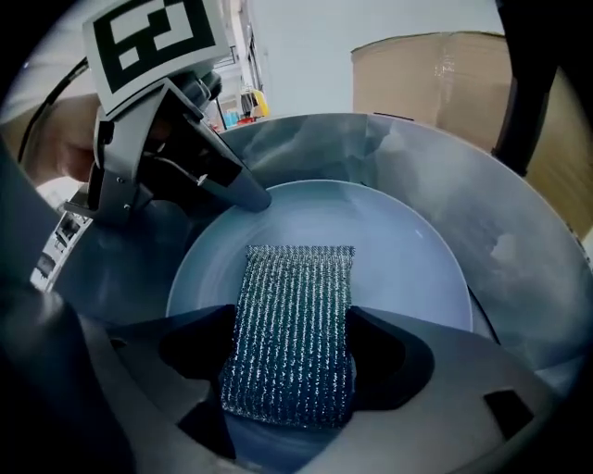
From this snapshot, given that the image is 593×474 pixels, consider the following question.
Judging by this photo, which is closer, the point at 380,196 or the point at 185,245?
the point at 380,196

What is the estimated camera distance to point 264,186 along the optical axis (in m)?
0.218

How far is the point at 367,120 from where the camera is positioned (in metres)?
0.177

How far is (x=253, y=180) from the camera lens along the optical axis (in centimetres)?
11.2

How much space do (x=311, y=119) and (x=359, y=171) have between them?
0.138 metres

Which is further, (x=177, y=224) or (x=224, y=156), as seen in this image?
(x=177, y=224)

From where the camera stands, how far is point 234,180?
97 millimetres

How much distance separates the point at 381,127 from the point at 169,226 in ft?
1.111

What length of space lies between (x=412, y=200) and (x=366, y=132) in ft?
0.452

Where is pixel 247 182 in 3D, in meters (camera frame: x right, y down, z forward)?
(-0.038, -0.044, 0.107)

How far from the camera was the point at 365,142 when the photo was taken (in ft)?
0.671

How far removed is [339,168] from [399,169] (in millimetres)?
102

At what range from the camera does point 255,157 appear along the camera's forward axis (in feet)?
0.595

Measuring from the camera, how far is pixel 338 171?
23.7cm

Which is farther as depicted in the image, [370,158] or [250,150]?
[370,158]

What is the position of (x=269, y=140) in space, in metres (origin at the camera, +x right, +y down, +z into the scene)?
(-0.036, -0.133, 0.169)

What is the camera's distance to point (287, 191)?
15.5 centimetres
